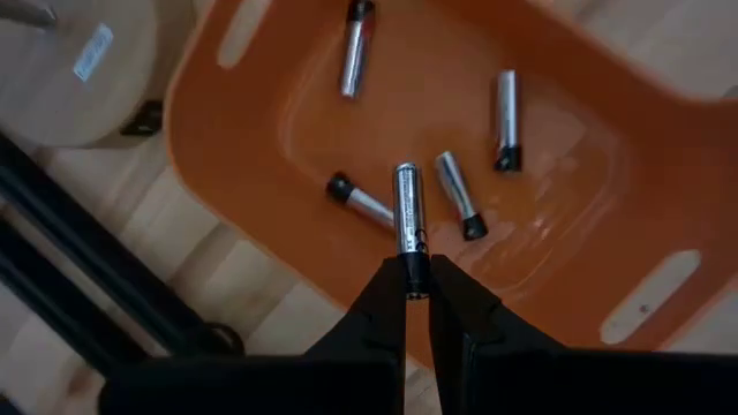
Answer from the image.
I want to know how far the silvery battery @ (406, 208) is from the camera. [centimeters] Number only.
11.4
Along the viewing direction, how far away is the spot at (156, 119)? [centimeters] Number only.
22.3
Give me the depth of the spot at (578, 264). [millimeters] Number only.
192
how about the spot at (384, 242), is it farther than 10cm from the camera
yes
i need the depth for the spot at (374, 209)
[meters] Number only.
0.207
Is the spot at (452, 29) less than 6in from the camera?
no
